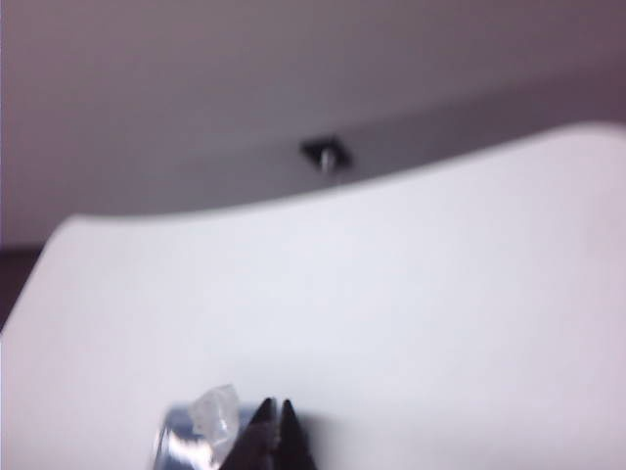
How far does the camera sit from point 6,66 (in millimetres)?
848

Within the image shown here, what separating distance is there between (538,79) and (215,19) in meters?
0.467

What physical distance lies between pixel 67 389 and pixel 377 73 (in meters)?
0.573

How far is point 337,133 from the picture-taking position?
0.836 metres

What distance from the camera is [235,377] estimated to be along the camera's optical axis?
0.351m

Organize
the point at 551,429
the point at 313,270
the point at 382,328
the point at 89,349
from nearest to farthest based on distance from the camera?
the point at 551,429
the point at 382,328
the point at 313,270
the point at 89,349

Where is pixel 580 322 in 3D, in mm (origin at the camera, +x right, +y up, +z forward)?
(142, -48, 243)

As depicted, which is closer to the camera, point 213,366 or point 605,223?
point 605,223

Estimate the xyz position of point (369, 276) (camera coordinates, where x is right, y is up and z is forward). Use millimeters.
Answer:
(38, -32, 330)

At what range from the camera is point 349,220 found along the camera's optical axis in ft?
1.201

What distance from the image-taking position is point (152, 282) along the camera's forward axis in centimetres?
47.5

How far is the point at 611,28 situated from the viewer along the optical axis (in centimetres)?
53.0

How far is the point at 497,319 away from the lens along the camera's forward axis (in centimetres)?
26.7

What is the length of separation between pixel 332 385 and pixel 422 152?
617 mm

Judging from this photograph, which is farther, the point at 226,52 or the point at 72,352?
the point at 226,52

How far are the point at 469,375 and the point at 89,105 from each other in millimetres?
927

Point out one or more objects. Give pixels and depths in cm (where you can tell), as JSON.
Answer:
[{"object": "small black fitting", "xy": [325, 153], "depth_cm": 90.9}, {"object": "tray", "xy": [181, 444]}]

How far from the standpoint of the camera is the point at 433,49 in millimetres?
614
